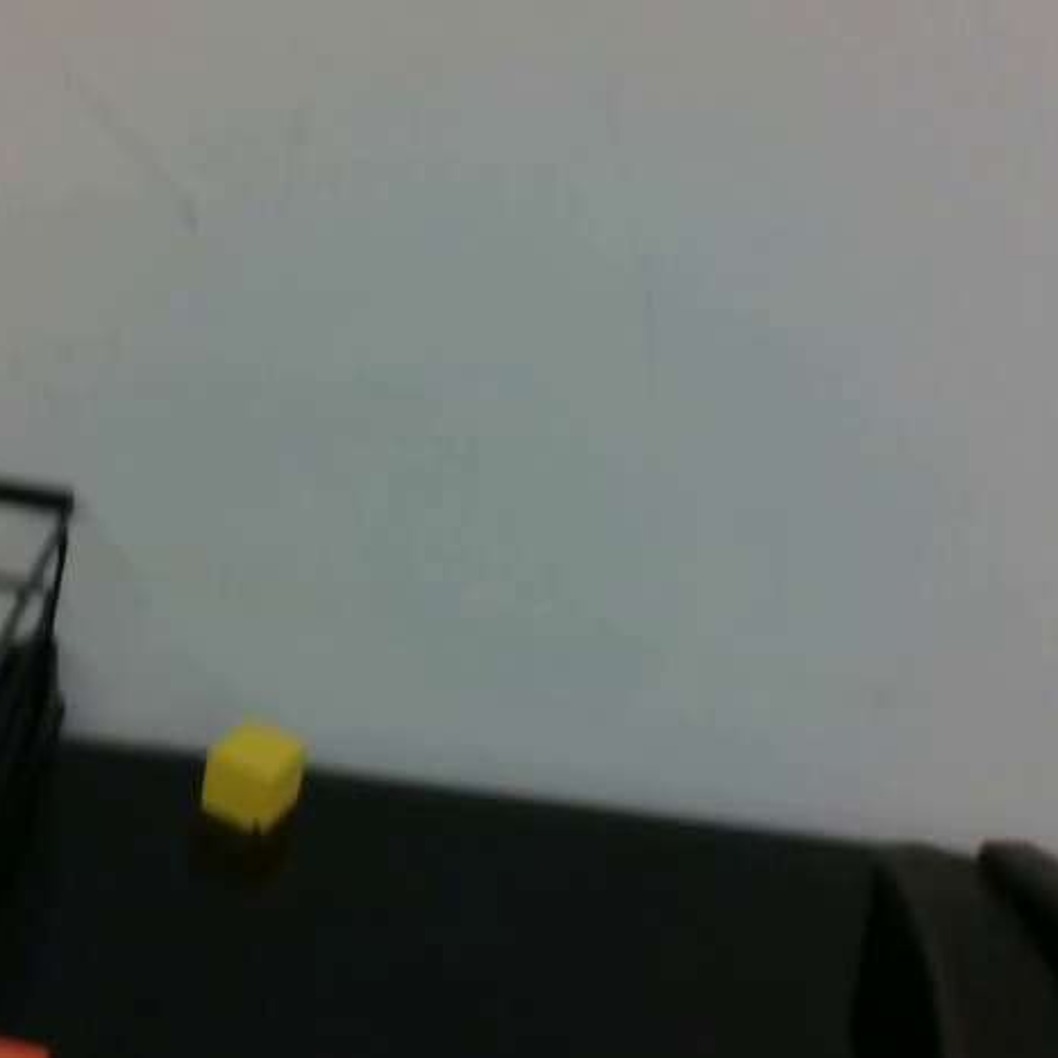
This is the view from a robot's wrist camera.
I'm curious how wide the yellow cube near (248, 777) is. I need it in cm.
5.0 centimeters
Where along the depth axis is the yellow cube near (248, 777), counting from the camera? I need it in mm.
659 millimeters
